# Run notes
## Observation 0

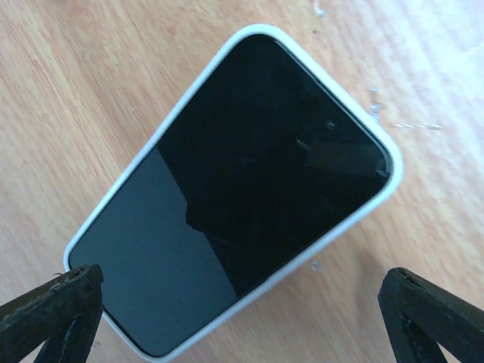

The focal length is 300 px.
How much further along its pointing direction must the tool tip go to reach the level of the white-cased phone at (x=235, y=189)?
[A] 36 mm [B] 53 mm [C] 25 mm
[A] 36 mm
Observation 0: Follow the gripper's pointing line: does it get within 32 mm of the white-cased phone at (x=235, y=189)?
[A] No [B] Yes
[B] Yes
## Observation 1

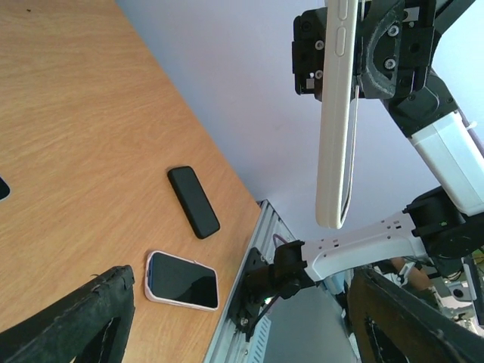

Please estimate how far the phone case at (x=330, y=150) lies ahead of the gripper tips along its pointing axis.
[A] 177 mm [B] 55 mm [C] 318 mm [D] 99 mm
[B] 55 mm
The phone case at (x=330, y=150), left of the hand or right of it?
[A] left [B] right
[B] right
